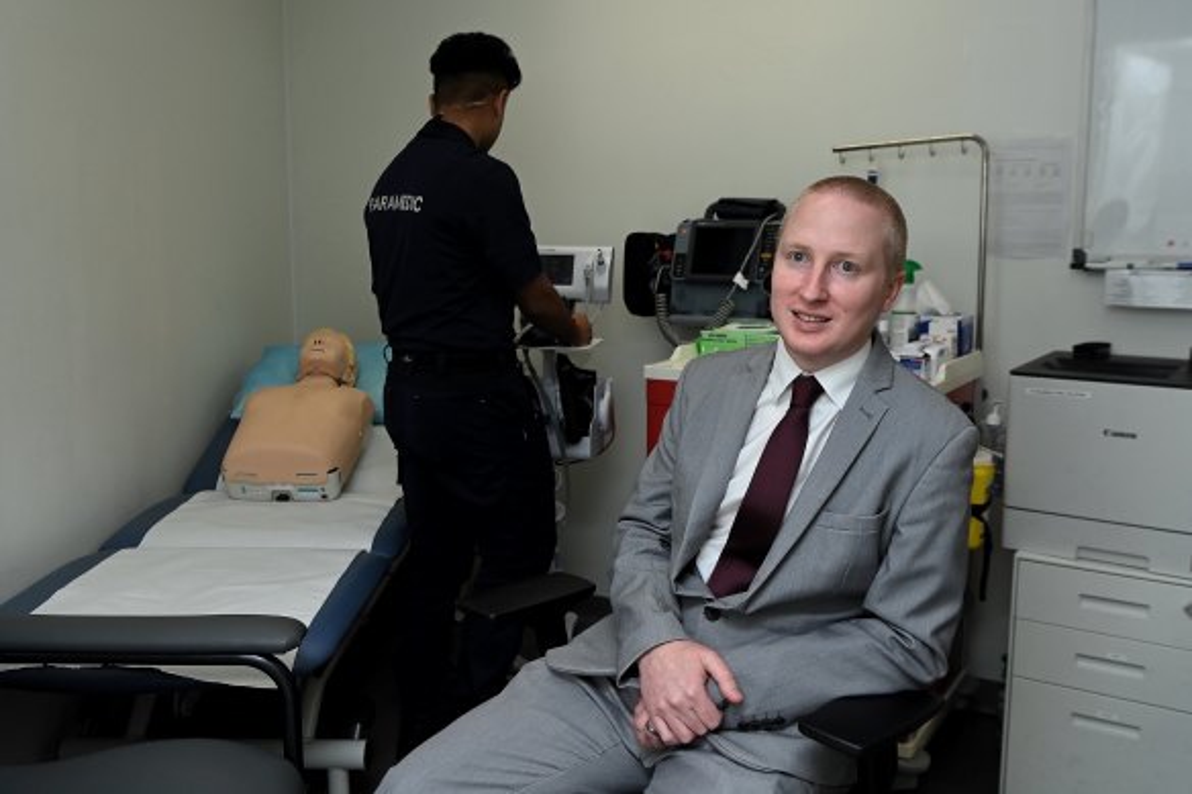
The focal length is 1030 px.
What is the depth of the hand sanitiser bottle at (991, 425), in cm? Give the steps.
Edges: (995, 401), (996, 455)
Real size ≈ 13.1 cm
Size in the image = √((996 - 995)² + (455 - 401)²) = 54 px
Depth = focal length · real size / size in the image = 1030 · 13.1 / 54 = 249.9 cm
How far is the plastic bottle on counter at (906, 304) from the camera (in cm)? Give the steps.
Edges: (918, 262), (894, 349)
Real size ≈ 22.0 cm
Size in the image = √((918 - 894)² + (349 - 262)²) = 90 px
Depth = focal length · real size / size in the image = 1030 · 22.0 / 90 = 251.8 cm
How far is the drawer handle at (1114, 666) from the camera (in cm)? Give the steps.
Edges: (1074, 660), (1145, 672)
Real size ≈ 14.2 cm
Size in the image = √((1145 - 1074)² + (672 - 660)²) = 72 px
Depth = focal length · real size / size in the image = 1030 · 14.2 / 72 = 203.1 cm
